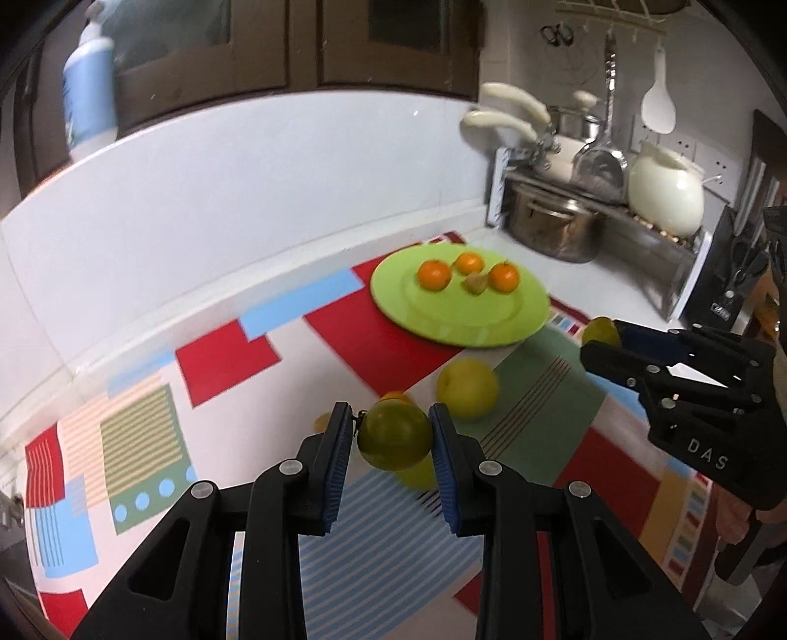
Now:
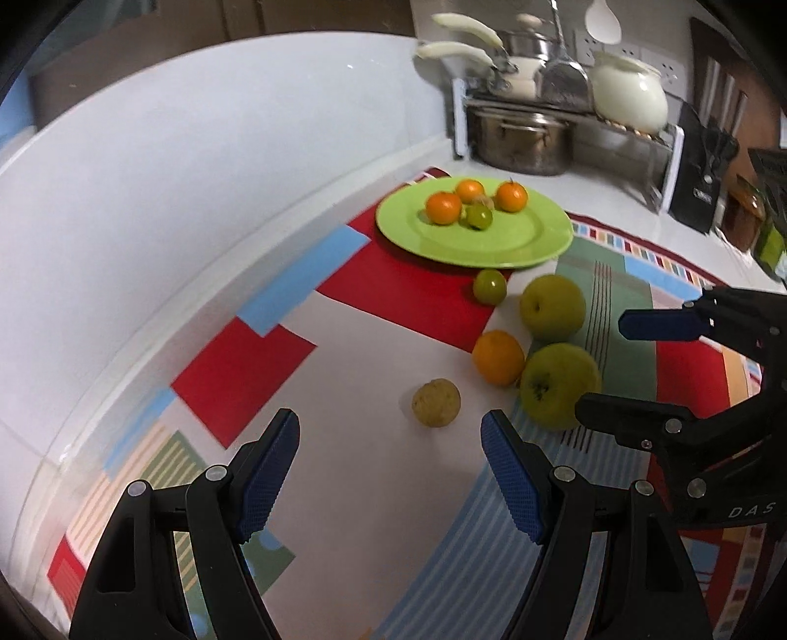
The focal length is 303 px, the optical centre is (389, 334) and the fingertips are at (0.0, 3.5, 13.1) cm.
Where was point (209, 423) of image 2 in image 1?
[190, 387]
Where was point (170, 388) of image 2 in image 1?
[174, 352]
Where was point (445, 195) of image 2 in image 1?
[437, 264]
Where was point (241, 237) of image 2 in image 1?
[261, 257]
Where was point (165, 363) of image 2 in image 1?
[177, 333]
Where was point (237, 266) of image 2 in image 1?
[250, 280]
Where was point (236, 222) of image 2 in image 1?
[261, 243]
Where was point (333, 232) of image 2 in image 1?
[337, 272]
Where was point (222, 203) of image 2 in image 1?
[252, 227]
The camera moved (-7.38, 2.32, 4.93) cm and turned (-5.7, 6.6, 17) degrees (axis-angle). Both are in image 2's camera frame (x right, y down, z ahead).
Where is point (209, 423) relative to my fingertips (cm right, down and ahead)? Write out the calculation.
Match in image 1: (190, 387)
Lens distortion: too large to triangulate
Depth ≈ 18.7 cm
Right of the camera ≈ -13.3 cm
Down from the camera ≈ 6.5 cm
From the fingertips = (right, down, depth) - fingertips = (-13.3, 6.5, 18.7) - (0.0, 3.5, 13.1) = (-13.3, 3.0, 5.6) cm
Would the fingertips close on that exact spot? no
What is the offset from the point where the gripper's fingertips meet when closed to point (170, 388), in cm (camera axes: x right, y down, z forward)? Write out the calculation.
Match in image 1: (174, 352)
Lens distortion: too large to triangulate
Depth ≈ 20.0 cm
Right of the camera ≈ -18.2 cm
Down from the camera ≈ 4.5 cm
From the fingertips = (right, down, depth) - fingertips = (-18.2, 4.5, 20.0) - (0.0, 3.5, 13.1) = (-18.2, 1.0, 6.9) cm
Would the fingertips close on that exact spot? no
